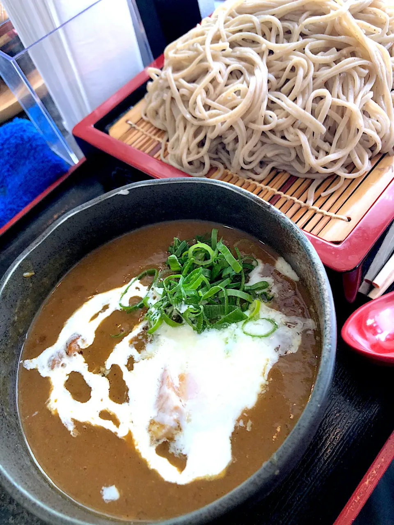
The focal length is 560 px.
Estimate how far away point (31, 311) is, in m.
0.253
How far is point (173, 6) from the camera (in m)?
0.359
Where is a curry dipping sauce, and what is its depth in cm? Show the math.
Position in the image: (166, 369)
Edges: (49, 476), (286, 264)
Apparent span = sqrt((286 - 49)^2 + (476 - 264)^2) = 318 px
Real span ≈ 12.8 cm
Depth = focal length * real span / apparent span = 560 * 12.8 / 318 = 22.5 cm
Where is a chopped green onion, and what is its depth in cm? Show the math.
Position in the image: (201, 286)
Edges: (121, 297), (266, 282)
Apparent span = sqrt((266 - 121)^2 + (297 - 282)^2) = 146 px
Real span ≈ 6.2 cm
Depth = focal length * real span / apparent span = 560 * 6.2 / 146 = 23.8 cm
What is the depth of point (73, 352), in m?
0.238
